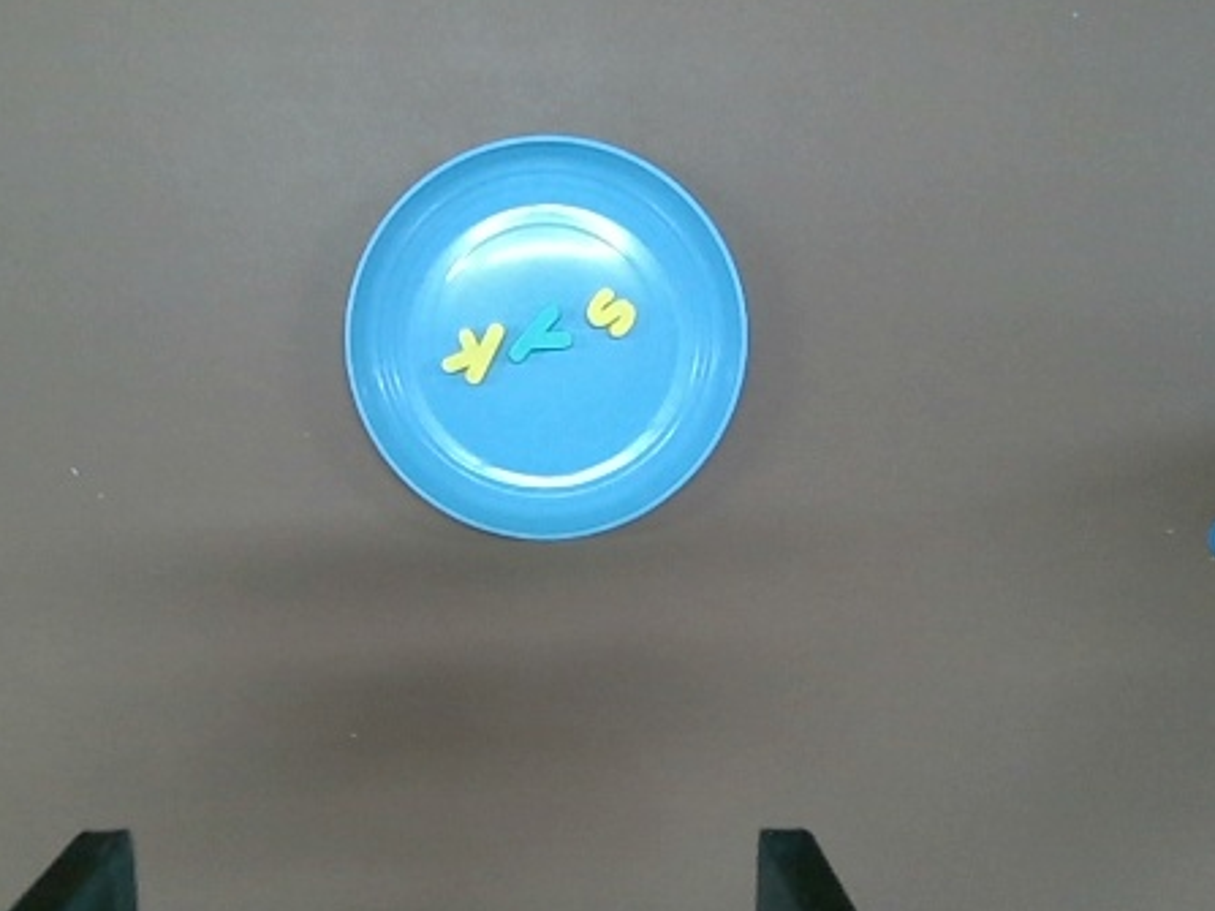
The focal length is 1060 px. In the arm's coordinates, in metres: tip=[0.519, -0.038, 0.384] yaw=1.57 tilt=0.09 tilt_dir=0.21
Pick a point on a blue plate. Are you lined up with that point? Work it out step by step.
Blue plate: at (550, 335)
Going straight down, the gripper lands at: (482, 449)
Error right in the picture ≈ 0.036 m
Error up in the picture ≈ 0.056 m
Picture right, in the arm's axes = (cos(yaw), sin(yaw)) = (cos(1.57), sin(1.57)) = (0.001, 1.000)
Picture up, in the arm's axes = (-sin(yaw), cos(yaw)) = (-1.000, 0.001)
Move = error right × picture right + error up × picture up = 0.036 × (0.001, 1.000) + 0.056 × (-1.000, 0.001) = (-0.056, 0.036) m
Goal = tip + move = (0.519, -0.038) + (-0.056, 0.036) = (0.463, -0.002) m
Distance to move = √((-0.056)² + 0.036²) = 0.067 m
Lined up (within 0.02 m)? 0.067 ≥ 0.02, so no
